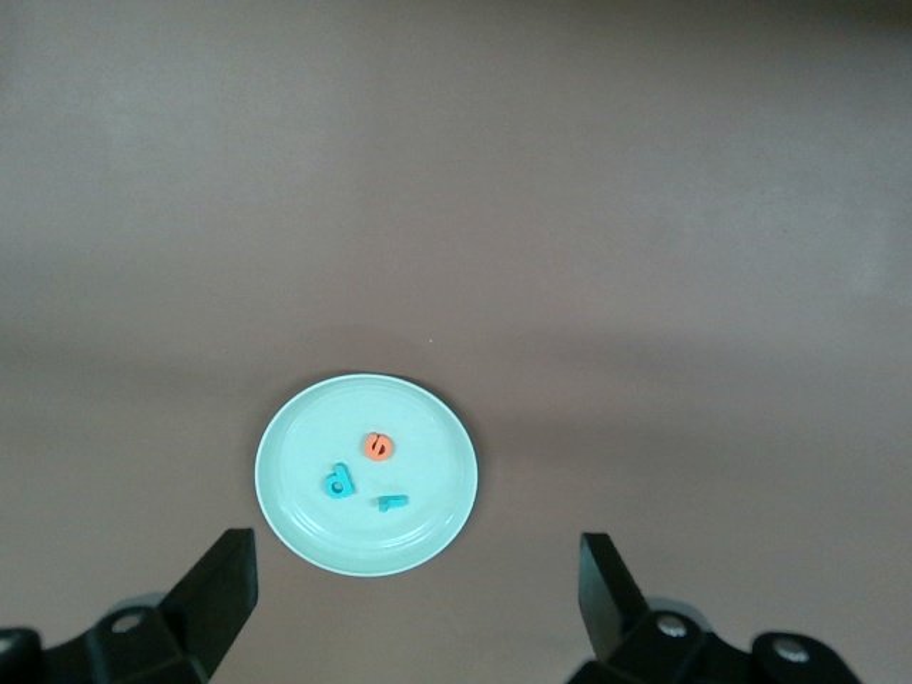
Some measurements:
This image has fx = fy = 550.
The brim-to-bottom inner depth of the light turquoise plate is 2 centimeters.
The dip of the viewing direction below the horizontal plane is 78°.
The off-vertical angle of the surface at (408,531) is 72°.
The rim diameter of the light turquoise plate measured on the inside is 19 centimeters.
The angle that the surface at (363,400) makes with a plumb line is 84°.
